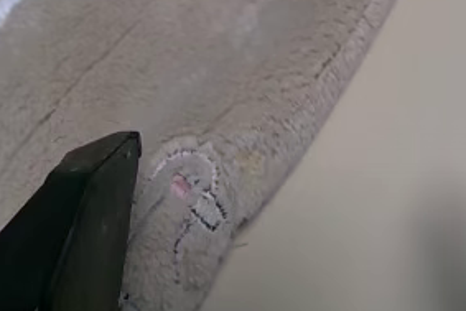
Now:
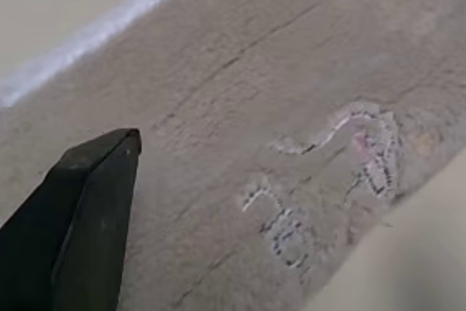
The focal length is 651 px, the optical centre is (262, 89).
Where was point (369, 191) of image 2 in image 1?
[203, 232]
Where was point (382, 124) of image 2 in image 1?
[203, 157]
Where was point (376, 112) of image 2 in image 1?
[194, 146]
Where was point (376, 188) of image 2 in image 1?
[210, 225]
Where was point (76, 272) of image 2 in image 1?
on the gripper
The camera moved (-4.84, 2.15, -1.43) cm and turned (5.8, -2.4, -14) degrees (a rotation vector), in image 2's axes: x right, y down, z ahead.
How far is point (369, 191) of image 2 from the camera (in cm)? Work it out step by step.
Same point in image 1: (203, 232)
Lens distortion: small
Without the rotation = (203, 232) rotated by (-5.8, 2.4, 14) degrees = (187, 286)
Disparity in x = 187 − 369 = -182 px
Pixels from centre = 187 − 262 = -75 px
Depth = (focal length × move right − pixels from centre × move ahead) ÷ disparity = (651 × (-4.84) − (-75) × (-1.43)) ÷ (-182) = (-3150.84 − 107.25) ÷ (-182) = -3258.09 ÷ (-182) = 17.9 cm
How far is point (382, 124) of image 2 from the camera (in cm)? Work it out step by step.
Same point in image 1: (203, 157)
Lens distortion: small
Without the rotation = (203, 157) rotated by (-5.8, 2.4, 14) degrees = (207, 210)
Disparity in x = 207 − 382 = -175 px
Pixels from centre = 207 − 262 = -55 px
Depth = (focal length × move right − pixels from centre × move ahead) ÷ disparity = (651 × (-4.84) − (-55) × (-1.43)) ÷ (-175) = (-3150.84 − 78.65) ÷ (-175) = -3229.49 ÷ (-175) = 18.5 cm
